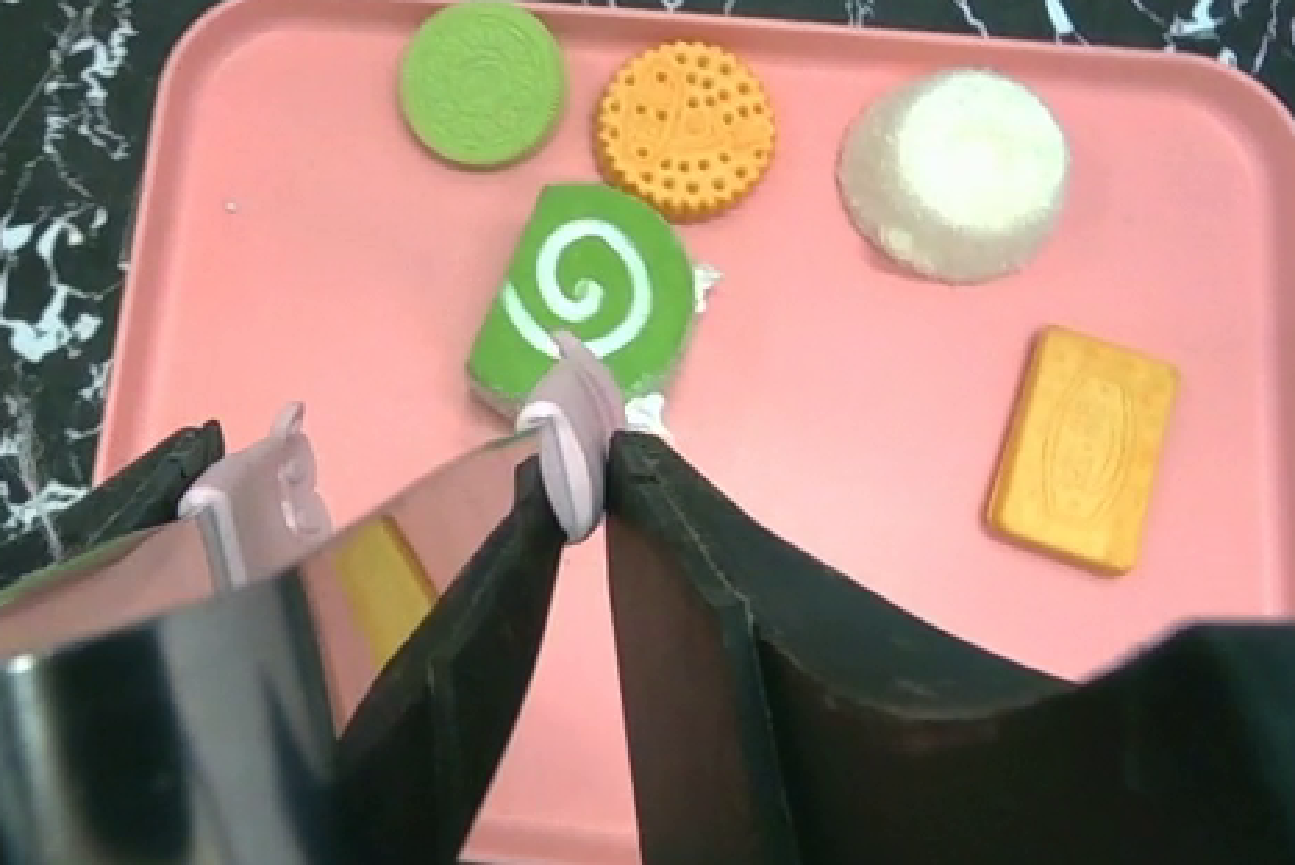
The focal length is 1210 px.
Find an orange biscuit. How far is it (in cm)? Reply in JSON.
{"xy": [1096, 399], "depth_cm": 30.3}
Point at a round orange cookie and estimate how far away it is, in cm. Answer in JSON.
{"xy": [687, 134], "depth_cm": 32.0}
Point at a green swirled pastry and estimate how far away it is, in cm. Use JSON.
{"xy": [604, 282], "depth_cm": 28.9}
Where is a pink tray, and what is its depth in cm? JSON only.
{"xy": [318, 246], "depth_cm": 32.9}
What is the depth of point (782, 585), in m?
0.093
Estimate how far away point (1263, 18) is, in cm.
33.4
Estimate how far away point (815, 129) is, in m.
0.329
